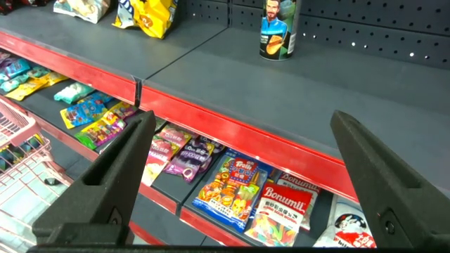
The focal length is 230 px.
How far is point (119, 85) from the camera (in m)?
0.398
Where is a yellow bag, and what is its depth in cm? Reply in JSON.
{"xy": [149, 14], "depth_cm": 49.8}
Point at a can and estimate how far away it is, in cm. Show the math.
Location: (282, 10)
Edges: (261, 26), (296, 31)
Span in pixels = √((296 − 261)² + (31 − 26)²) = 35 px
True span ≈ 6.0 cm
Distance from the camera = focal length × true span ÷ span in pixels = 230 × 6.0 ÷ 35 = 39.4 cm
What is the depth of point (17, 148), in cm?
64.0
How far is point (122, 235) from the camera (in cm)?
6.3
